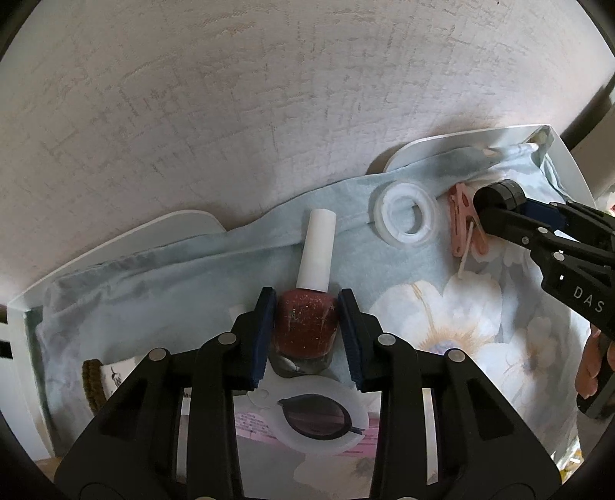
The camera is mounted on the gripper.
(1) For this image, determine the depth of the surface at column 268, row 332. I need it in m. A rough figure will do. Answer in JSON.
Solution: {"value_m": 0.10}
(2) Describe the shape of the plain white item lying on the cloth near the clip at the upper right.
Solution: It is a round ring with an open center.
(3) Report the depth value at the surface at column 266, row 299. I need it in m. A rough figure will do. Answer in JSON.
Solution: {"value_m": 0.11}
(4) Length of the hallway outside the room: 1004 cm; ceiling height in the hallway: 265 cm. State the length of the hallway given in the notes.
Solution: 1004 cm
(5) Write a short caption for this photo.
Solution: Robot gripper picking up a small cosmetic item
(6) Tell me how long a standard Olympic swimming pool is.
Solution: A standard Olympic swimming pool is 50 meters long.
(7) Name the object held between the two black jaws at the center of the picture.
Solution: A nail polish bottle
